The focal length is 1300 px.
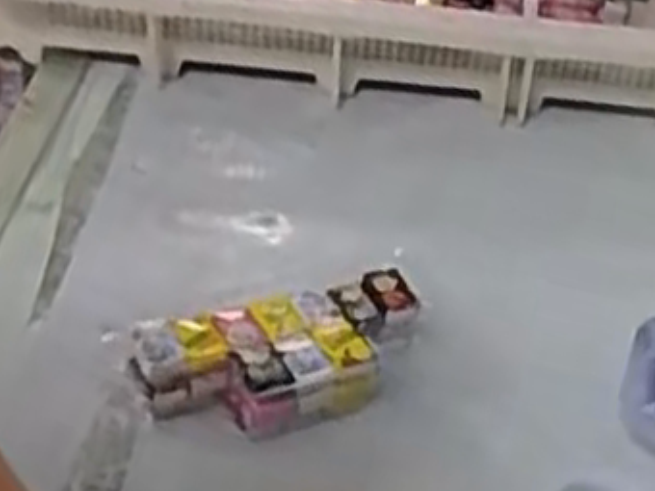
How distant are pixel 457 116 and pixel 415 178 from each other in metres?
0.060

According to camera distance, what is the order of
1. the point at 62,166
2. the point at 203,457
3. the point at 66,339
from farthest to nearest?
1. the point at 62,166
2. the point at 66,339
3. the point at 203,457

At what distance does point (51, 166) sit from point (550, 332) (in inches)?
10.86

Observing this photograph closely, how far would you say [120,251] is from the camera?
2.051 ft

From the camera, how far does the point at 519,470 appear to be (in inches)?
20.05

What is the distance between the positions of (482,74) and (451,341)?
0.204 metres

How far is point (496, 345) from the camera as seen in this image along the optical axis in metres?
0.577

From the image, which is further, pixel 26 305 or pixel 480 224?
pixel 480 224

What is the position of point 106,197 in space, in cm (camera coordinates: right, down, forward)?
(-10.9, -2.5, 67.0)

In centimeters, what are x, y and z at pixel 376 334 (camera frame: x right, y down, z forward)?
(2.1, 3.7, 55.7)

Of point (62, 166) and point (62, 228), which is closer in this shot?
point (62, 228)

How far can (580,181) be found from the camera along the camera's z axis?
27.94 inches

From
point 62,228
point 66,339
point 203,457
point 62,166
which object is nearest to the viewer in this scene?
point 203,457

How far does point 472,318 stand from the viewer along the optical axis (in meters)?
0.600

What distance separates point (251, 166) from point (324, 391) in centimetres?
22.6

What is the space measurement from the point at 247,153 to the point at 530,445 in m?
0.278

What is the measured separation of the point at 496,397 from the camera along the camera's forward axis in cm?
54.7

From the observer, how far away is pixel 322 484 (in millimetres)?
508

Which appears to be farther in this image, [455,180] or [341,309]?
[455,180]

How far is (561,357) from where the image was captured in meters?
0.573

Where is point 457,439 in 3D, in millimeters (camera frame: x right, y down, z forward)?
(52, 78, 528)

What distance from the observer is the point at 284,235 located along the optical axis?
2.127 feet
